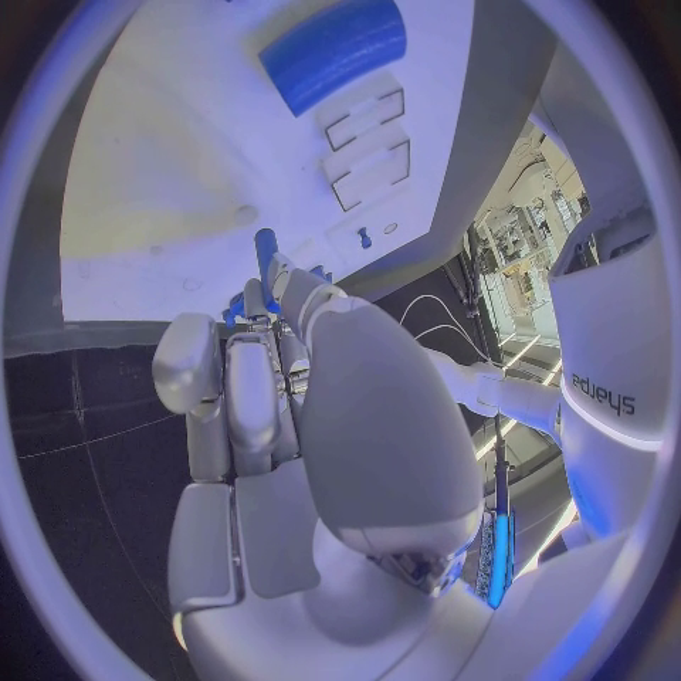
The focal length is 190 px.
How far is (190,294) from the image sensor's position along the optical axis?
0.203m

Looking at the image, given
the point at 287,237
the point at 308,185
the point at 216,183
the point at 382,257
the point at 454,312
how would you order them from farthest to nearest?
the point at 454,312 → the point at 382,257 → the point at 287,237 → the point at 308,185 → the point at 216,183

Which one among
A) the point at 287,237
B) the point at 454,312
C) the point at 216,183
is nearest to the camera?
the point at 216,183

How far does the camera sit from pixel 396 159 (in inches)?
4.93

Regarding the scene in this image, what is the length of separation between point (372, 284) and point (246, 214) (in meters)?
0.404

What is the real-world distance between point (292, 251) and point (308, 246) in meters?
0.020

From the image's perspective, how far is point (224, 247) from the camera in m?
0.168

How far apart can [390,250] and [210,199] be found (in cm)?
30.5

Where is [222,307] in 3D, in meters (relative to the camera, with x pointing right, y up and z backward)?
(-0.175, 0.041, -0.267)

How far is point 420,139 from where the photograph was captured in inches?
4.98

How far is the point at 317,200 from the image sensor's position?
16.5cm

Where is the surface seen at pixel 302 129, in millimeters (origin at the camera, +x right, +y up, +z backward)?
(-21, 112, -97)

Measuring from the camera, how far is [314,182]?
143mm

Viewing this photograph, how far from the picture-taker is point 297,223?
0.184 metres

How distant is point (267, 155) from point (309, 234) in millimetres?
105

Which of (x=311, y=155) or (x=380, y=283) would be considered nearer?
(x=311, y=155)

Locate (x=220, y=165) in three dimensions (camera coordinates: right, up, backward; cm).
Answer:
(-7.6, 9.4, -9.5)

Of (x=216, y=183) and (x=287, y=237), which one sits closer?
(x=216, y=183)

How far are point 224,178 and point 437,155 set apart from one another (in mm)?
202

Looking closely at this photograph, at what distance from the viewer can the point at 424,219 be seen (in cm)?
26.9

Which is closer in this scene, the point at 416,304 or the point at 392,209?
the point at 392,209

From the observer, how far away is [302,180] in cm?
13.8

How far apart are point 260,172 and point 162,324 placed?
0.236m
